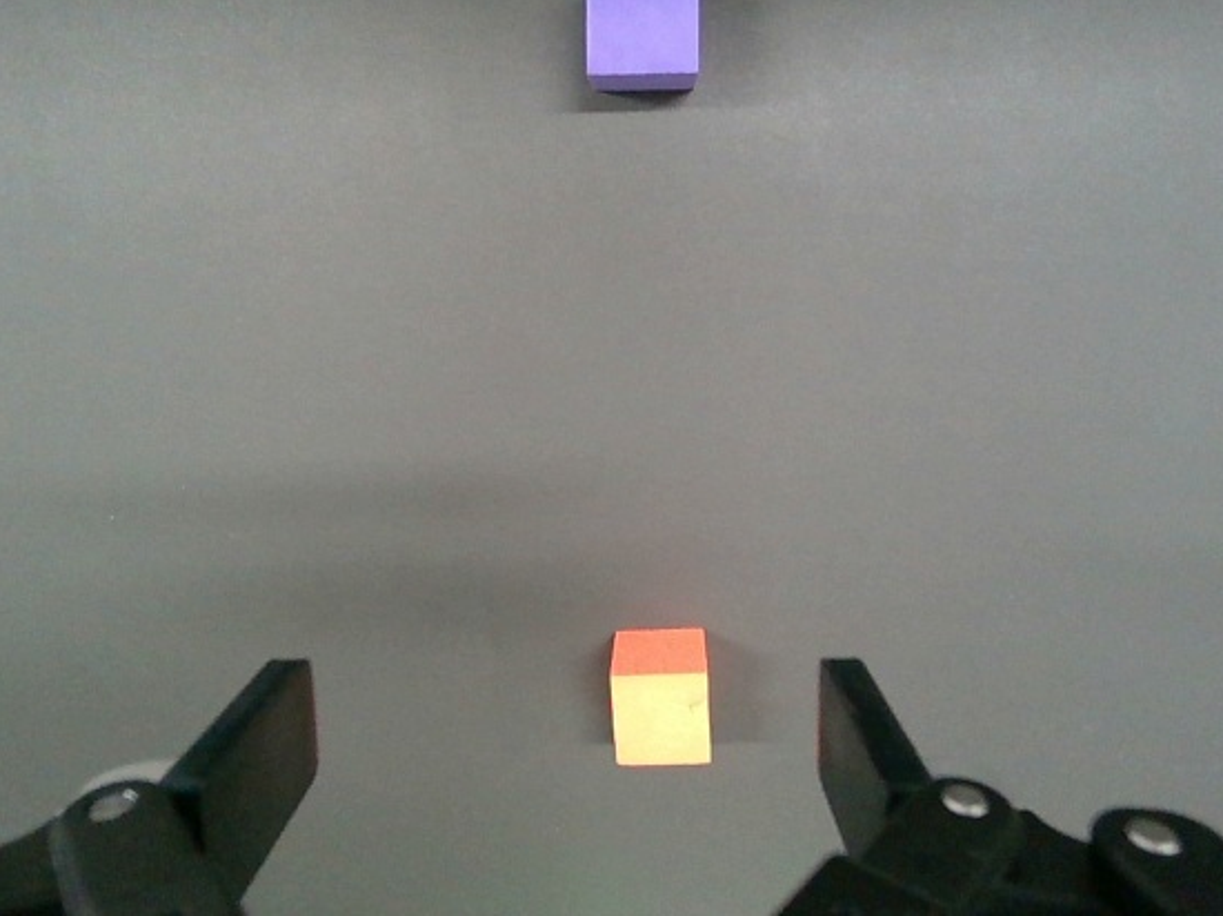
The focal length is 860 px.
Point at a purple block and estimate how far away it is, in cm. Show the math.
Location: (641, 3)
Opposite edges: (588, 24), (699, 24)
Apparent span = 699 − 588 = 111 px
True span ≈ 6.0 cm
Depth = focal length × true span / apparent span = 860 × 6.0 / 111 = 46.5 cm
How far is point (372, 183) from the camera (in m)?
0.544
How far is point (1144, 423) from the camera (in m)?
0.540
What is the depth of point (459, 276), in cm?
55.1
